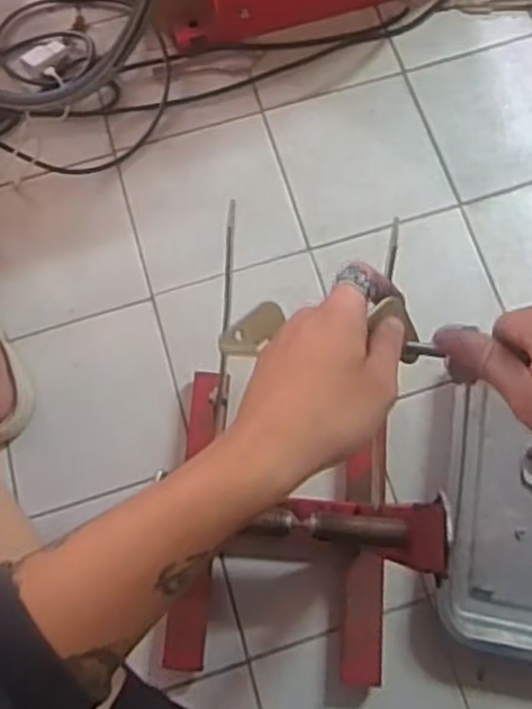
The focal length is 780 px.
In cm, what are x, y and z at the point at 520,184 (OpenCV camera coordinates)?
(33.7, -22.5, 101.1)

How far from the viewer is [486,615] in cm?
92.6

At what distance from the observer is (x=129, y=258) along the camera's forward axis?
99.3cm

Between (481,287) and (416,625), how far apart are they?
389mm

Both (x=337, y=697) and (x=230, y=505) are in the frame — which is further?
(x=337, y=697)

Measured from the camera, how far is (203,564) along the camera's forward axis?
0.910 m

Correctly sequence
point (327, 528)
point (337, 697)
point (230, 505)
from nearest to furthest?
1. point (230, 505)
2. point (327, 528)
3. point (337, 697)

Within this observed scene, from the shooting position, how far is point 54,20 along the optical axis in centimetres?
105.4

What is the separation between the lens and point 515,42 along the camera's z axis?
41.22 inches

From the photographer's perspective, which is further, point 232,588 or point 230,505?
point 232,588

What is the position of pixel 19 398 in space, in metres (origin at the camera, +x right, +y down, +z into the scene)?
(-0.292, 0.047, 0.956)

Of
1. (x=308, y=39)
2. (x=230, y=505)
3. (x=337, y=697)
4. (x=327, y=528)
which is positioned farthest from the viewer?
(x=308, y=39)

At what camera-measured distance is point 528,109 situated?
1.028 m

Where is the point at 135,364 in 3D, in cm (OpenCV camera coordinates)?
(-15.9, 0.8, 97.2)

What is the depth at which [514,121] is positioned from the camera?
1.025 meters

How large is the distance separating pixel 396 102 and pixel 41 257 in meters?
0.519

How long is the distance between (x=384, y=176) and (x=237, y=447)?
2.258 ft

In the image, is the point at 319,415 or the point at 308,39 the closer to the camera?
the point at 319,415

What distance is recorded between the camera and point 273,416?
0.405 meters

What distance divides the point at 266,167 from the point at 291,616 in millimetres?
529

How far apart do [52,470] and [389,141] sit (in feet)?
1.937

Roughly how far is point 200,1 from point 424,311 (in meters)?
0.518

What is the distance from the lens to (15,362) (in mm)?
963
